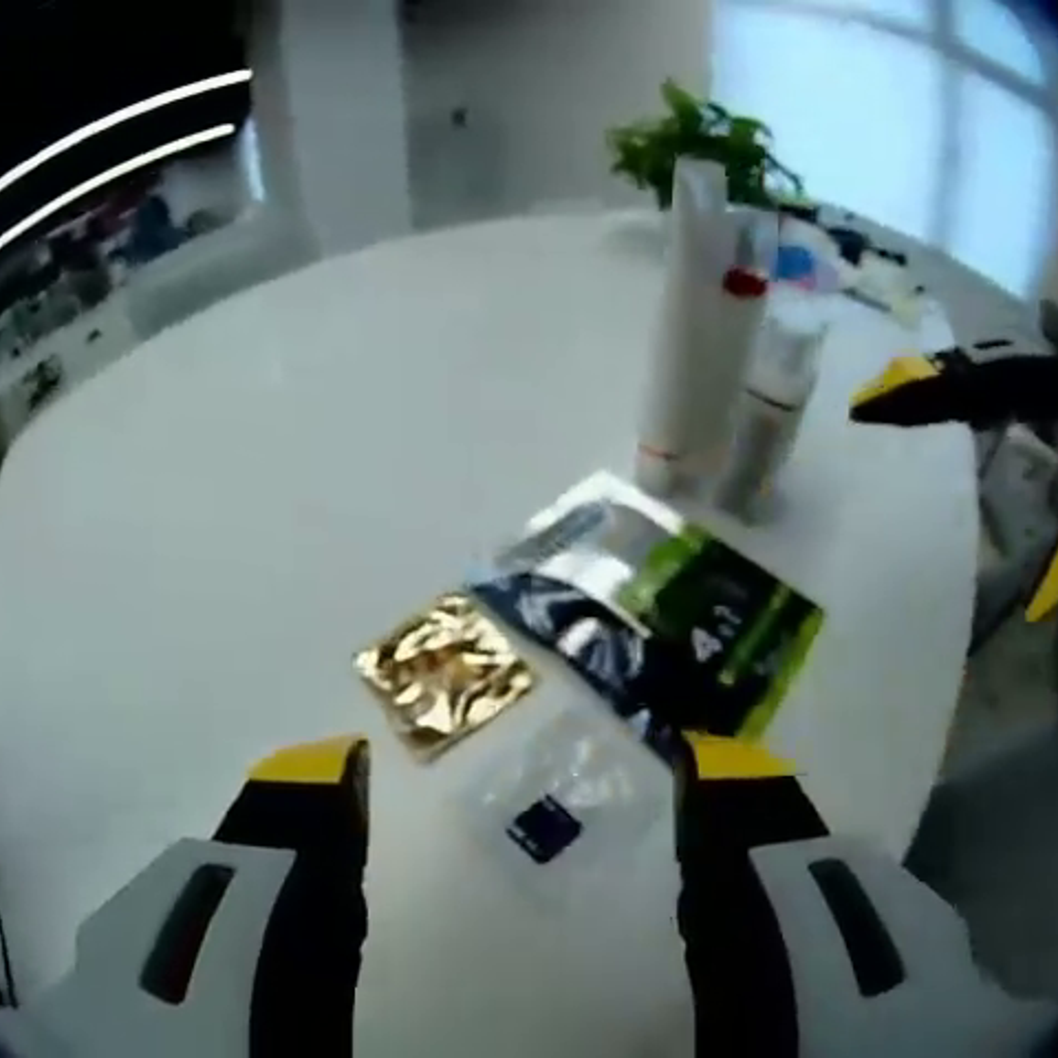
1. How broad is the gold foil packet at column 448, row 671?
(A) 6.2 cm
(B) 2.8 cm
A
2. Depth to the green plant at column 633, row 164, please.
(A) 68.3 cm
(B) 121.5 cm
A
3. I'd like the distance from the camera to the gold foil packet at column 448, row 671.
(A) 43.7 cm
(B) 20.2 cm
B
